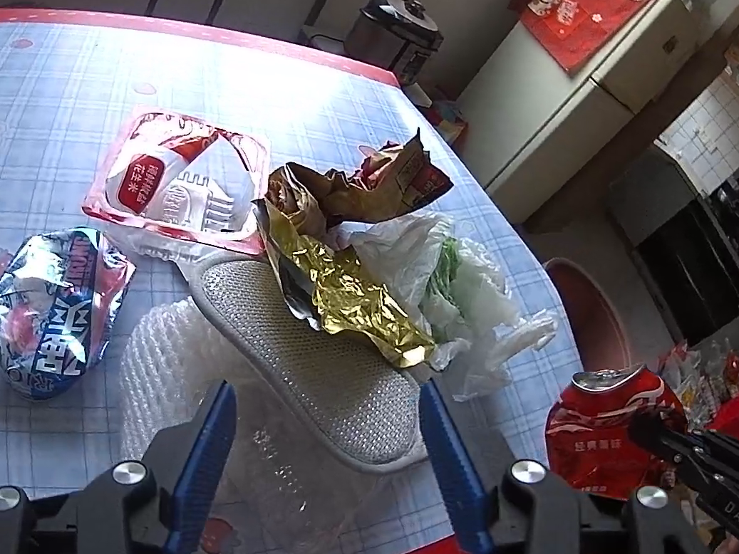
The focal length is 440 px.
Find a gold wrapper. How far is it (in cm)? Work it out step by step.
Pixel: (366, 302)
Edge pixels: (265, 208), (406, 366)
Apparent size = sqrt((406 - 265)^2 + (366 - 208)^2) = 212 px
Actual size: about 13.2 cm
Distance from the camera = focal length * actual size / apparent size = 440 * 13.2 / 212 = 27.4 cm
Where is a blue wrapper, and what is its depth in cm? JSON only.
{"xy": [42, 327], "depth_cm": 22.4}
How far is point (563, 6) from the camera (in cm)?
127.5
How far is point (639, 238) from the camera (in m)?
2.765
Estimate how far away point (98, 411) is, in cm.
23.5
